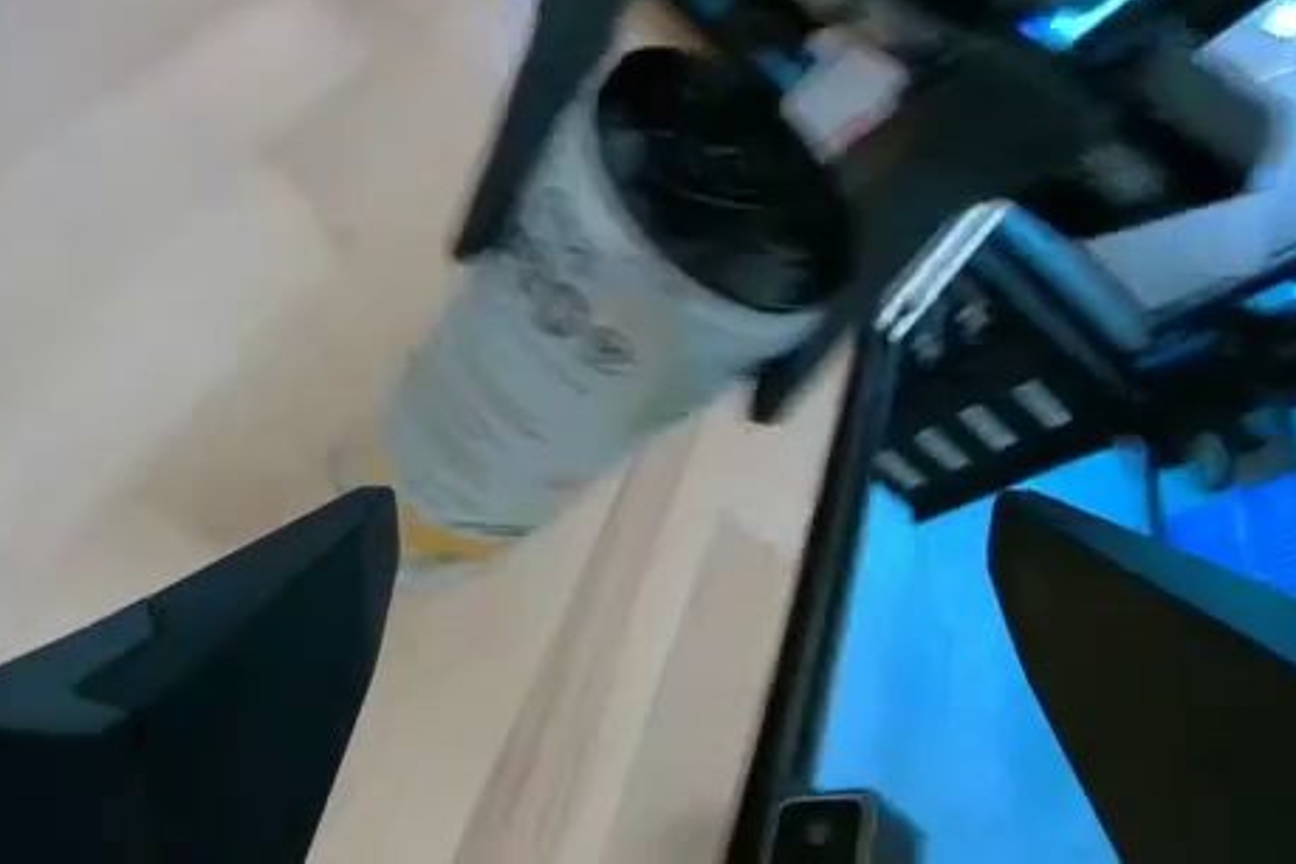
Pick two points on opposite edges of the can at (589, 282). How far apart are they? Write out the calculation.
True size: about 10.5 cm
Edge pixels: (391, 424), (801, 133)
Size in the image = sqrt((801 - 391)^2 + (424 - 133)^2) = 503 px
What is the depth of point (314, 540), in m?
0.09
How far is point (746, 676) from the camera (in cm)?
36.2
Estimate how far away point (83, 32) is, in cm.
32.5
